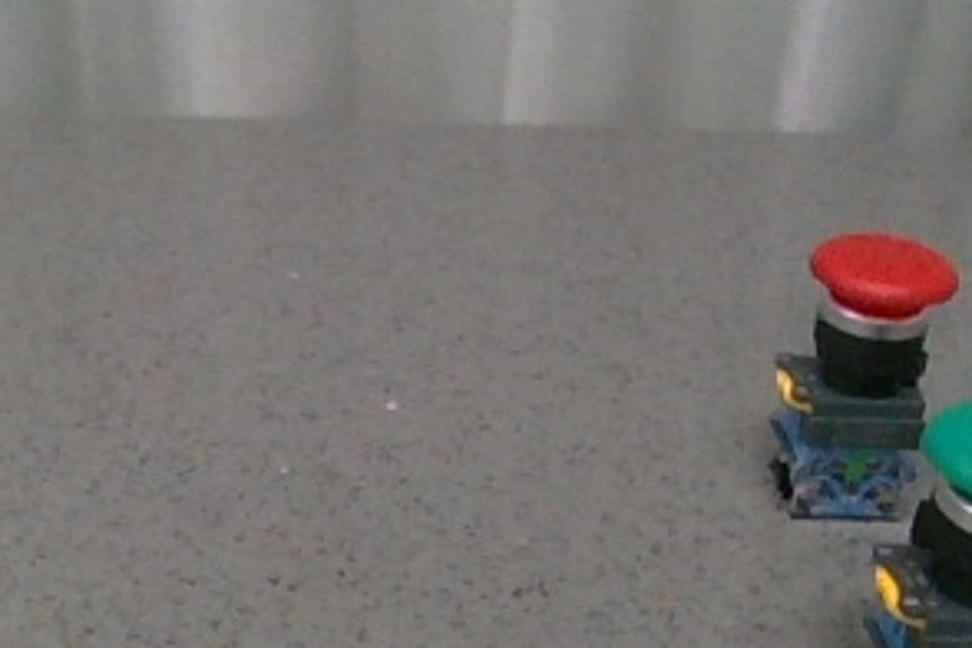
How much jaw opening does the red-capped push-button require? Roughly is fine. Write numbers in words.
Four centimetres.
